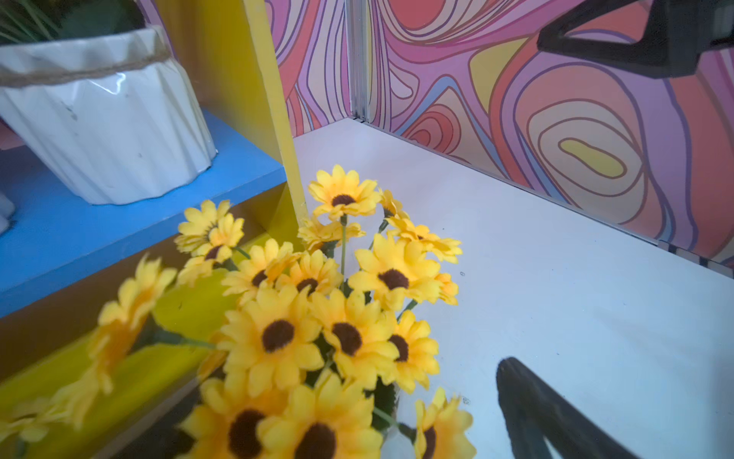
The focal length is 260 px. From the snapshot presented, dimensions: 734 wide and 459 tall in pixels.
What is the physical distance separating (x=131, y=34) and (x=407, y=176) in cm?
36.7

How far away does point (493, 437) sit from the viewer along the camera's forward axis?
0.19 metres

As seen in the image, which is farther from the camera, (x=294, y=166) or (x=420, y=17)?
(x=420, y=17)

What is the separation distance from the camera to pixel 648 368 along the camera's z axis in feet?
0.73

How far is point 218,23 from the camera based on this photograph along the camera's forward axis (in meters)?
0.18

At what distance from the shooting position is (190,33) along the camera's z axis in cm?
22.5

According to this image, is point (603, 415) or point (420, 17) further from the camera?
point (420, 17)

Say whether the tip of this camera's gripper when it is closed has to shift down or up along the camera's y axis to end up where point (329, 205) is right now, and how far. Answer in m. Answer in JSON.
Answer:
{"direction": "up", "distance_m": 0.061}

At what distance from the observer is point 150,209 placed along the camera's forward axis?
161 millimetres

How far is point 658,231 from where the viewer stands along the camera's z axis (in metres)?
0.38

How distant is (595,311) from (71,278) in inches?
16.22

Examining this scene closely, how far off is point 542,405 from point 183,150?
21.9 cm

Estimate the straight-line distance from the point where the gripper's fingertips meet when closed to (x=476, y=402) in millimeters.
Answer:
163

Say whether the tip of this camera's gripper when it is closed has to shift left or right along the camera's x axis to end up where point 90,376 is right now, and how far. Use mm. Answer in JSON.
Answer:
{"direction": "left", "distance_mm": 91}

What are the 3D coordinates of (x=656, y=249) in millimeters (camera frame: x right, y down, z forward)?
(364, 29, 323)

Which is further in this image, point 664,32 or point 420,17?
point 420,17

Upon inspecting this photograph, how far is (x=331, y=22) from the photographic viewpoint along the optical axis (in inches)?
22.25

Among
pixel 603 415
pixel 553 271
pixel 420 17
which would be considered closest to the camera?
pixel 603 415

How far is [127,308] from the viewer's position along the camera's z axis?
100 mm

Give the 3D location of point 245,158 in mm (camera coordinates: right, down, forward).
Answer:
(-99, -50, 205)

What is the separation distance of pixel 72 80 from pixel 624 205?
0.60m

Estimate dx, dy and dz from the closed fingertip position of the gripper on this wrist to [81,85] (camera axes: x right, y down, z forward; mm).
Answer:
(-143, -116, 32)

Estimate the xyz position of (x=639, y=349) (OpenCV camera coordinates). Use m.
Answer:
(0.249, 0.107, 0.235)

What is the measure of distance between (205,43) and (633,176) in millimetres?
543

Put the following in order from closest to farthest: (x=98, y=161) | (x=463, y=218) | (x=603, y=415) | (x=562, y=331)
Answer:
(x=98, y=161) < (x=603, y=415) < (x=562, y=331) < (x=463, y=218)

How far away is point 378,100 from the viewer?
0.67m

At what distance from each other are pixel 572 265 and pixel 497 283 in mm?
101
